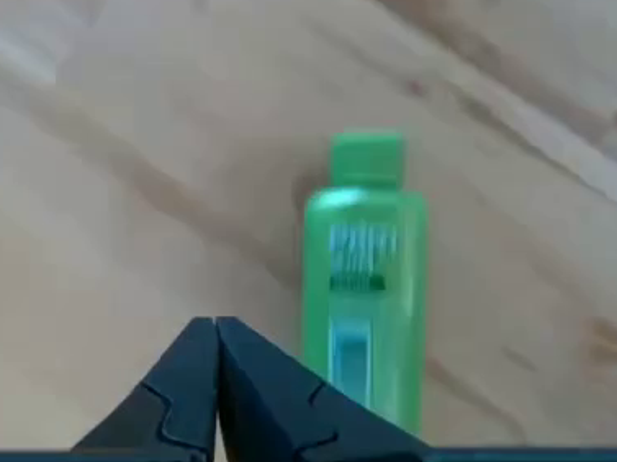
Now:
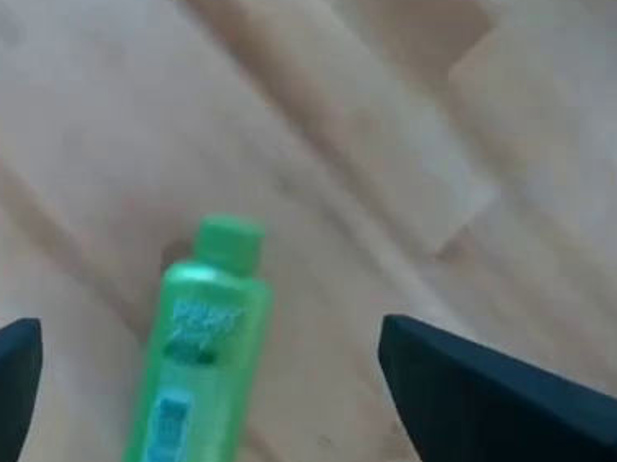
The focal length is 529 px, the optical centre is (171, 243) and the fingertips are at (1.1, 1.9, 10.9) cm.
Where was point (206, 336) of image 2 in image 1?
[371, 261]
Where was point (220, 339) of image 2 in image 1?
[386, 261]
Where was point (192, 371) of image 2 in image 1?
[363, 300]
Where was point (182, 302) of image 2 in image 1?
[337, 230]
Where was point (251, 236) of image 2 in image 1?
[393, 147]
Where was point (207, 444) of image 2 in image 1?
[391, 377]
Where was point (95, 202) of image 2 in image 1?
[210, 152]
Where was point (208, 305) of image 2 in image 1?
[366, 228]
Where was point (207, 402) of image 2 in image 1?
[383, 331]
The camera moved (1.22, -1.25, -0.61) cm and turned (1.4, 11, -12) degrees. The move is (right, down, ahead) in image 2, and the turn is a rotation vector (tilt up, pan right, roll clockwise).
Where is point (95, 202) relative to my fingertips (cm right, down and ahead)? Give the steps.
Match in image 1: (210, 152)
Lens distortion: small
Without the rotation = (210, 152) rotated by (-1.4, -11, 12) degrees = (126, 165)
Shift in y = 165 - 202 = -37 px
Pixels from centre = 165 - 243 = -78 px
Depth = (focal length * move down - pixels from centre * move ahead) / shift = (529 * (-1.25) - (-78) * (-0.61)) / (-37) = (-661.25 - 47.58) / (-37) = -708.83 / (-37) = 19.2 cm
Right of the camera = (x - centre x) * depth / focal length = (95 - 171) * 19.2 / 529 = -2.8 cm
Down from the camera = (y - centre y) * depth / focal length = (202 - 243) * 19.2 / 529 = -1.5 cm
Offset = (right, down, depth) - fingertips = (-2.8, -1.5, 19.2) - (1.1, 1.9, 10.9) = (-3.9, -3.4, 8.3) cm
Between the fingers? no
